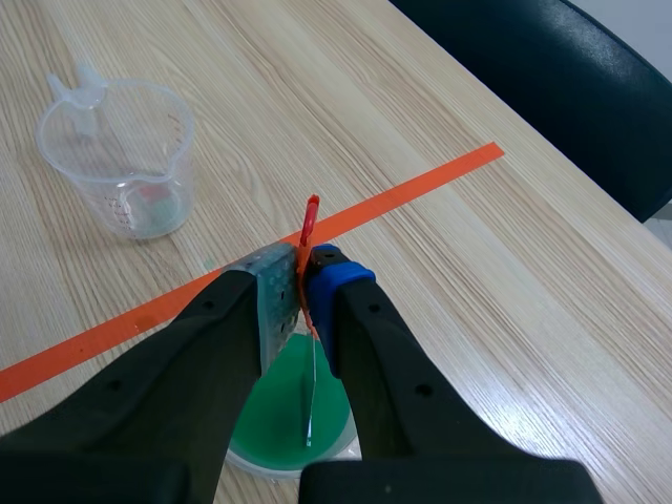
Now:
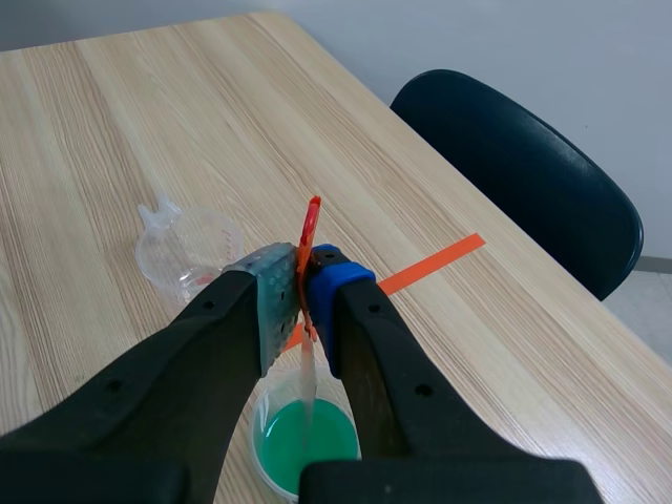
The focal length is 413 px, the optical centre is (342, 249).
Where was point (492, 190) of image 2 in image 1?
[511, 96]
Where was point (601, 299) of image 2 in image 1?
[642, 221]
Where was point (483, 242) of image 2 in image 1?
[502, 152]
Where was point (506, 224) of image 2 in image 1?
[529, 133]
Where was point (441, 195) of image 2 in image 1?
[450, 99]
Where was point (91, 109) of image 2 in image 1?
out of view
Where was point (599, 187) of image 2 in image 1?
[646, 85]
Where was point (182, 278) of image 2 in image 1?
[120, 185]
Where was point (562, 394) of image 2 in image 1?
[601, 330]
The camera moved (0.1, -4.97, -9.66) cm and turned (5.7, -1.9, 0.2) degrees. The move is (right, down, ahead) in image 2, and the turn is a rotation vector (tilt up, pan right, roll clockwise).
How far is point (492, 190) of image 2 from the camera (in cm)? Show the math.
In image 1: (511, 96)
Lens distortion: small
Without the rotation = (511, 96) rotated by (-5.7, 1.9, -0.2) degrees = (521, 139)
Parallax in y = 139 - 190 = -51 px
Pixels from centre = 139 - 249 = -110 px
Depth = (focal length · move down - pixels from centre · move ahead) / parallax = (413 · (-4.97) - (-110) · (-9.66)) / (-51) = (-2052.61 - 1062.6) / (-51) = -3115.21 / (-51) = 61.1 cm
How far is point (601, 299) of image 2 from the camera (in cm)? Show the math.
In image 1: (642, 221)
Lens distortion: small
Without the rotation = (642, 221) rotated by (-5.7, 1.9, -0.2) degrees = (663, 261)
Parallax in x = 663 - 601 = 62 px
Pixels from centre = 663 - 342 = 321 px
Depth = (focal length · move right - pixels from centre · move ahead) / parallax = (413 · 0.1 - 321 · (-9.66)) / 62 = (41.3 - (-3100.86)) / 62 = 3142.16 / 62 = 50.7 cm
